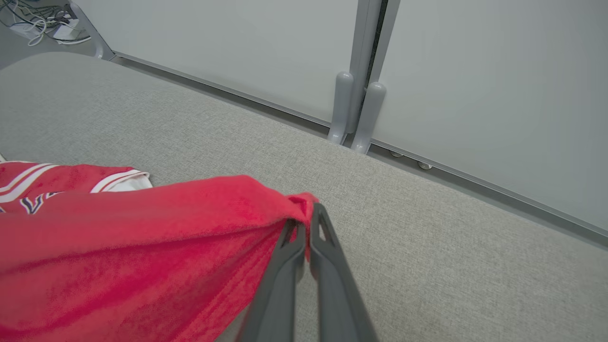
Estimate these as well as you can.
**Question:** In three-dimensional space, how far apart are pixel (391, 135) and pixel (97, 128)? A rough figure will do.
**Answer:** I get 55 centimetres.

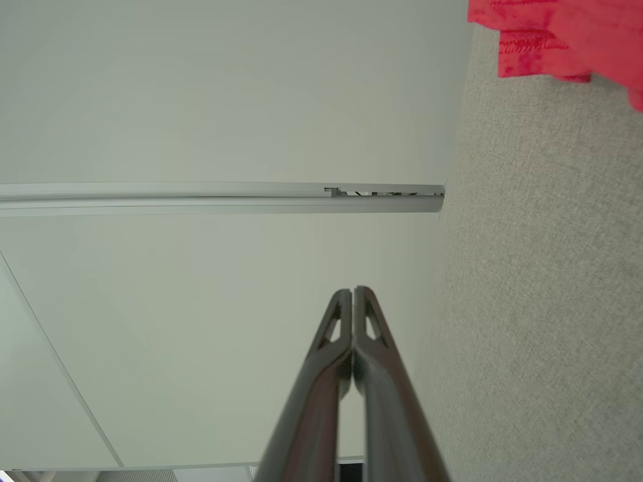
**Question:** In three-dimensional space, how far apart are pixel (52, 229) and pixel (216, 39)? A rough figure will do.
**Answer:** I get 36 centimetres.

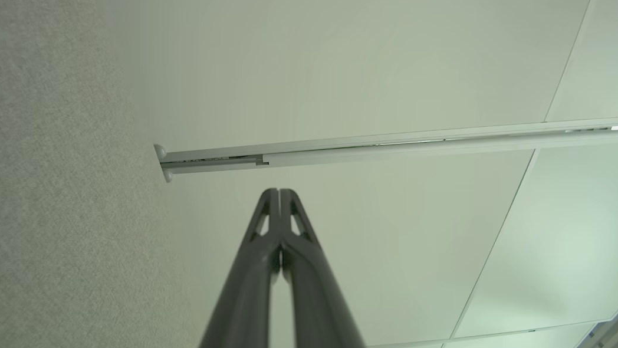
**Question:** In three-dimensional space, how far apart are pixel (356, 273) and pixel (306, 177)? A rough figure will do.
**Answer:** I get 42 centimetres.

